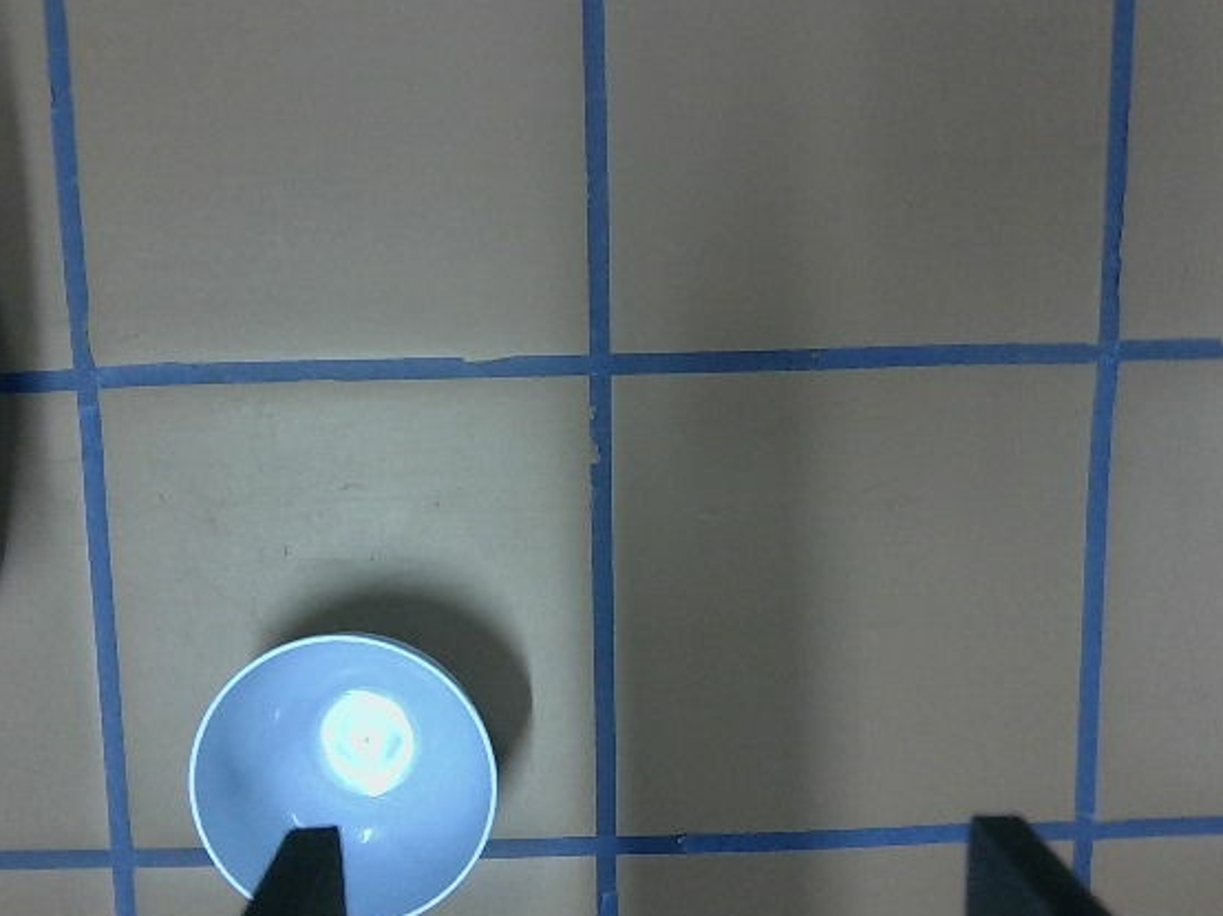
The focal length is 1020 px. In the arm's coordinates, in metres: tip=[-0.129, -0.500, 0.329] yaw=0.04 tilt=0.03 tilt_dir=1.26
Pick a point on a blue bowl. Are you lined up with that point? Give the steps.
Blue bowl: pixel (343, 782)
Spot straight below the gripper: (589, 540)
Gap right in the image ≈ -0.122 m
Gap up in the image ≈ -0.116 m
Image right, in the arm's axes = (cos(yaw), sin(yaw)) = (cos(0.04), sin(0.04)) = (0.999, 0.040)
Image up, in the arm's axes = (-sin(yaw), cos(yaw)) = (-0.040, 0.999)
Move = gap right × image right + gap up × image up = -0.122 × (0.999, 0.040) + (-0.116) × (-0.040, 0.999) = (-0.117, -0.121) m
Goal = tip + move = (-0.129, -0.500) + (-0.117, -0.121) = (-0.246, -0.621) m
Distance to move = √((-0.117)² + (-0.121)²) = 0.168 m
Lined up (within 0.02 m)? 0.168 ≥ 0.02, so no
